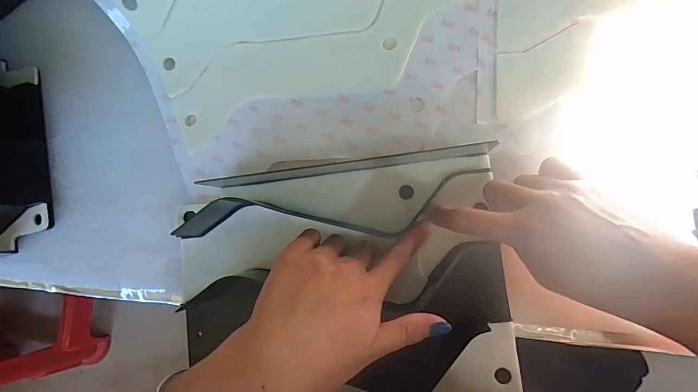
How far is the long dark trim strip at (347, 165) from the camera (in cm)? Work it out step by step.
Edge pixels: (198, 185), (496, 144)
True size ≈ 24.1 cm
Size in the image = √((496 − 198)² + (185 − 144)²) = 301 px
Focal length ≈ 390 px
Distance = focal length × true size / size in the image = 390 × 24.1 / 301 = 31.2 cm
